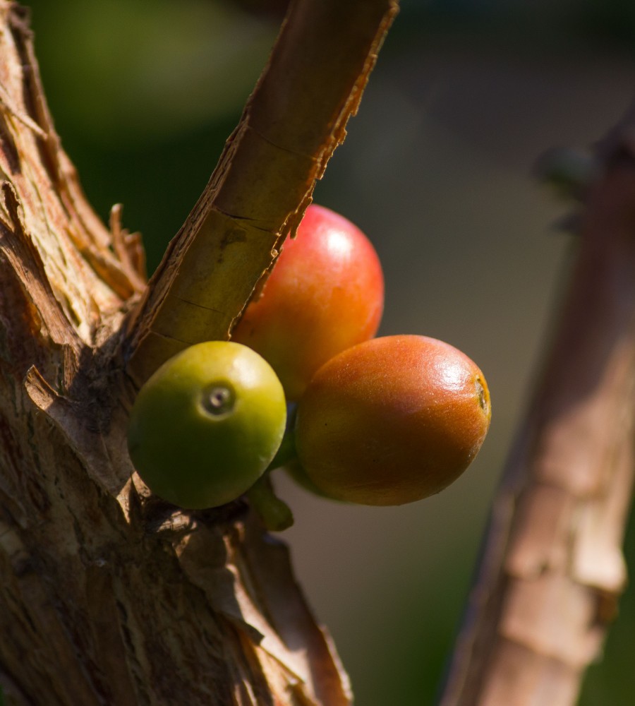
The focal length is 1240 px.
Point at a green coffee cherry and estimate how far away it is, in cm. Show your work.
Location: (207, 424)
Endpoints: (159, 495), (255, 352)
Size in the image = √((255 − 159)² + (495 − 352)²) = 172 px
True size ≈ 1.3 cm
Depth = focal length × true size / size in the image = 1240 × 1.3 / 172 = 9.4 cm
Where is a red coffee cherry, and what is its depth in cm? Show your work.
Location: (315, 300)
Endpoints: (278, 376), (354, 225)
Size in the image = √((354 − 278)² + (376 − 225)²) = 169 px
True size ≈ 1.5 cm
Depth = focal length × true size / size in the image = 1240 × 1.5 / 169 = 11.0 cm
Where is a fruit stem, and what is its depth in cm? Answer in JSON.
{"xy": [269, 505], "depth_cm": 10.8}
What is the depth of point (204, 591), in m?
0.107
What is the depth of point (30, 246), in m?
0.107
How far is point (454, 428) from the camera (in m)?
0.101
